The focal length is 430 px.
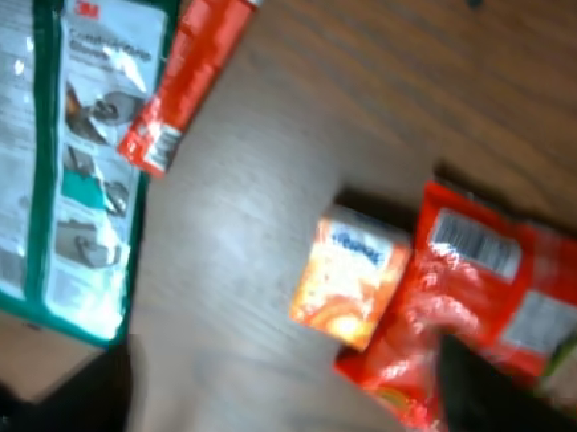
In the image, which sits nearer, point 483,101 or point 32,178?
point 483,101

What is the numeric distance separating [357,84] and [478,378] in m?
0.189

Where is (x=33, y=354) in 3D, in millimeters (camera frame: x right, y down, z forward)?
(-230, 125, 379)

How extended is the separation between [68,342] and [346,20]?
0.335 m

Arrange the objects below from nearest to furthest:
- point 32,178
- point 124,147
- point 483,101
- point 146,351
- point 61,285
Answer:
point 483,101
point 124,147
point 32,178
point 61,285
point 146,351

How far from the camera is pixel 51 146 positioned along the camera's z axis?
0.278 m

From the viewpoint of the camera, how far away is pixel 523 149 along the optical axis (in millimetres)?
226

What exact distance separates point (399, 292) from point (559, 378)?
0.091m

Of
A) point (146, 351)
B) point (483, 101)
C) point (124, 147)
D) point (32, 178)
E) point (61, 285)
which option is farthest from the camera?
point (146, 351)

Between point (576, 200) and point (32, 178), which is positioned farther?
point (32, 178)

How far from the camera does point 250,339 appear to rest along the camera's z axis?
1.031 ft

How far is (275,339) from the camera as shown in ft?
1.013

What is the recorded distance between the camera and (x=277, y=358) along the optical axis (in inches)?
12.37

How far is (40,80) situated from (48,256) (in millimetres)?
127

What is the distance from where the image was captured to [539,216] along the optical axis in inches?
9.29

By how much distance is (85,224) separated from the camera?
0.960 ft

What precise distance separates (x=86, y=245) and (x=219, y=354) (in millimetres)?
126

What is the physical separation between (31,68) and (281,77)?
15.9 cm

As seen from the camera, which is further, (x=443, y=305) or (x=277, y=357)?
(x=277, y=357)

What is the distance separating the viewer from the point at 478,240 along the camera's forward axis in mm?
222

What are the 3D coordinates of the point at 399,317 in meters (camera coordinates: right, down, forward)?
(0.063, 0.057, 0.247)

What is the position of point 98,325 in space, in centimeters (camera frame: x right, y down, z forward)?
(-14.6, 8.4, 32.6)

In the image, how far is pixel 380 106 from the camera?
0.234 m
